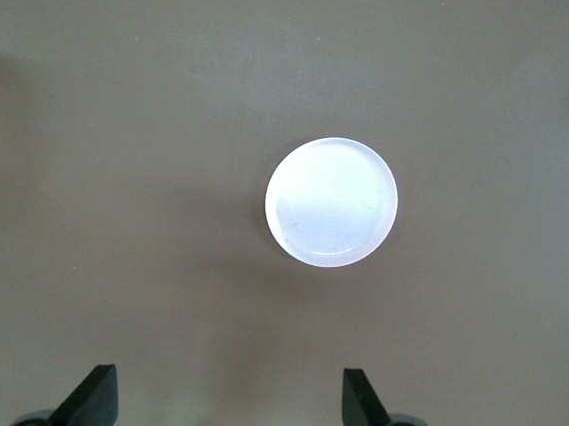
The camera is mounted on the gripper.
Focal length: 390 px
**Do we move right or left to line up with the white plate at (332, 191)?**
right

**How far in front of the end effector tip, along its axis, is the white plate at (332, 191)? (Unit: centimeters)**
40.0 centimeters

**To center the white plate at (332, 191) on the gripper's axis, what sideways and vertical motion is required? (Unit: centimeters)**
12.0 centimeters to the right, 8.0 centimeters up

